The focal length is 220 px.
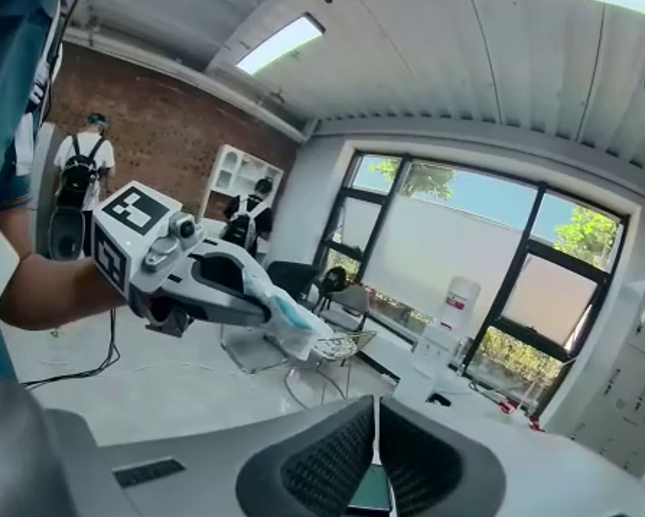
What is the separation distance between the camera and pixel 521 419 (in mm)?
1098

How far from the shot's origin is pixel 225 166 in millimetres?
3228

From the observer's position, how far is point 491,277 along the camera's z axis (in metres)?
1.862

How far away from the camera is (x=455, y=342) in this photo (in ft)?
4.915

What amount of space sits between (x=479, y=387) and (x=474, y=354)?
0.369m

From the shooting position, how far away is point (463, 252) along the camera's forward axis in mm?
2133

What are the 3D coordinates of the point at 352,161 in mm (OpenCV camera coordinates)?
(447, -1615, 3489)

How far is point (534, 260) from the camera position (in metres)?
1.572

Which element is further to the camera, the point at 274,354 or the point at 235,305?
the point at 274,354

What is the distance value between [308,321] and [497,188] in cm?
277.9

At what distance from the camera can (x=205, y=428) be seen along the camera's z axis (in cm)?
111.1

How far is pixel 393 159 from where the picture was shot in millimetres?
3009

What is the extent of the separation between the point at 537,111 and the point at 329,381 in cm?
319.0

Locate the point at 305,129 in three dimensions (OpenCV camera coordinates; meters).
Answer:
(-0.384, -2.312, 3.775)

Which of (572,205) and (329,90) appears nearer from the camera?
(572,205)

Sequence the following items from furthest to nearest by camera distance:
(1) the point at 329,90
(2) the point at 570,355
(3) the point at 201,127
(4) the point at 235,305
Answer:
1. (3) the point at 201,127
2. (1) the point at 329,90
3. (2) the point at 570,355
4. (4) the point at 235,305

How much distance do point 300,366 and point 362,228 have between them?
6.883 ft

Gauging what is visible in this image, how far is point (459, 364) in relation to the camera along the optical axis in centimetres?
187.2

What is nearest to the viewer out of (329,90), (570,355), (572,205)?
(570,355)

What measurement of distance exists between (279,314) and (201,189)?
3.828 metres

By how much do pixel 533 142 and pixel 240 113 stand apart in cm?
395.4

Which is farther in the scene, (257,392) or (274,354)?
(274,354)

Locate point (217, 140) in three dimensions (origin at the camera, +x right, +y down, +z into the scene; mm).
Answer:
(-1682, -1825, 3241)
